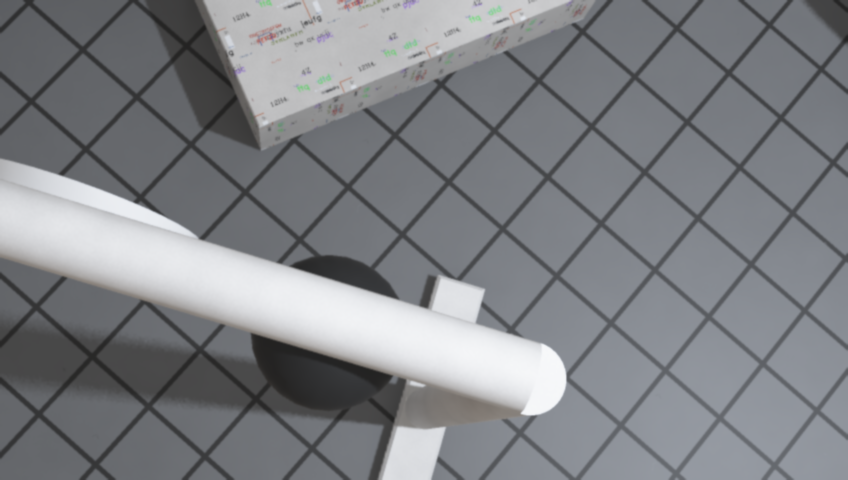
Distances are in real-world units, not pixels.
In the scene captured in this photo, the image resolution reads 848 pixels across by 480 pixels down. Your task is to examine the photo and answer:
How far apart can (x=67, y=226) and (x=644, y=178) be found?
46.9 centimetres

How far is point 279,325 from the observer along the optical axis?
0.40m

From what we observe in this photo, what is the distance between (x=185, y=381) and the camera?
29.01 inches

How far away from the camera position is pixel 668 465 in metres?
0.76

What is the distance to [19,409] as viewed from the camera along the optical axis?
2.375 feet

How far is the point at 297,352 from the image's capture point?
1.392ft

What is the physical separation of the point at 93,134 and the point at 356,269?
371 millimetres

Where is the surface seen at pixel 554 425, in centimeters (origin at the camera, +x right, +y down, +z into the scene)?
(8.0, 11.4, 75.6)

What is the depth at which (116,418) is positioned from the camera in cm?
72.9

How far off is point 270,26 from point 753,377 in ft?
1.21

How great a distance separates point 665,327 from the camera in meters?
0.77

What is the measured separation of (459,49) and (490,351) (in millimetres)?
364

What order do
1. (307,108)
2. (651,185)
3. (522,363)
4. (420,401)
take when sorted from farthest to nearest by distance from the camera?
(651,185), (307,108), (420,401), (522,363)

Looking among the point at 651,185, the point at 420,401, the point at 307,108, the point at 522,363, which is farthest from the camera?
the point at 651,185

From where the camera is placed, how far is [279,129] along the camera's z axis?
0.73 metres

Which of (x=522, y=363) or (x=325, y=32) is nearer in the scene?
(x=522, y=363)

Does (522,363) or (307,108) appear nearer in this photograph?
(522,363)

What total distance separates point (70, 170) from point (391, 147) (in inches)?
7.74

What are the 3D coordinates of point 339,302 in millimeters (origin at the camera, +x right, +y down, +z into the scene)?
(-28, 20, 404)

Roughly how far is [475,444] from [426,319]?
14.05 inches

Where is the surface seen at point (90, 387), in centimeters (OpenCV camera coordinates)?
(-19.7, 8.7, 73.0)

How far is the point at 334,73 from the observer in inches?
28.27

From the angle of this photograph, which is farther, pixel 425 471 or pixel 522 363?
pixel 425 471
